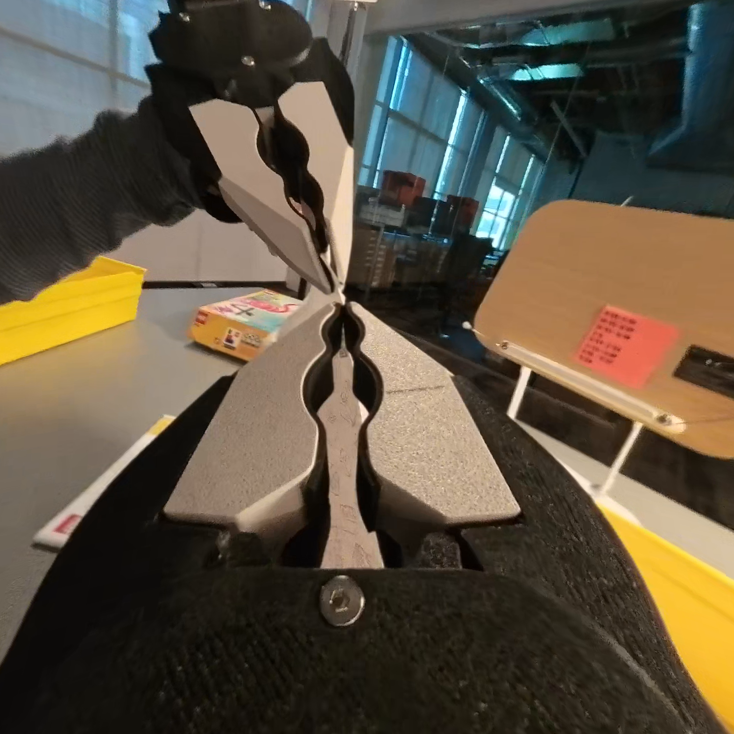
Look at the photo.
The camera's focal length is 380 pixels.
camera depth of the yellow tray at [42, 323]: 51.0 cm
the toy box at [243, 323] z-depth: 64.8 cm
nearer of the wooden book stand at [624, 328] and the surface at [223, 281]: The wooden book stand at [624, 328]
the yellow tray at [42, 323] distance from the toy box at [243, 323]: 28.5 cm
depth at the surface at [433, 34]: 334.9 cm
